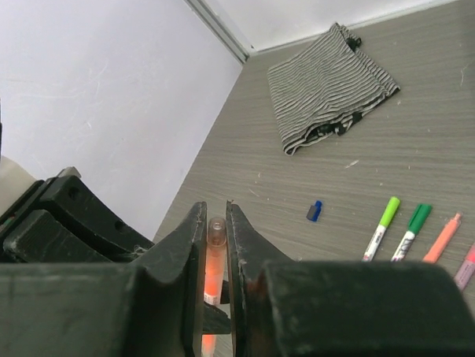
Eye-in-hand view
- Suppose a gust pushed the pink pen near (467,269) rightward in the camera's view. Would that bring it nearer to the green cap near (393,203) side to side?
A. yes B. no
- B
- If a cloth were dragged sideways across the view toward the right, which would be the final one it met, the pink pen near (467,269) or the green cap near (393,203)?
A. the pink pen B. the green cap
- A
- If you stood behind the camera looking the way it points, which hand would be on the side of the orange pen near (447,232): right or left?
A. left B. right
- B
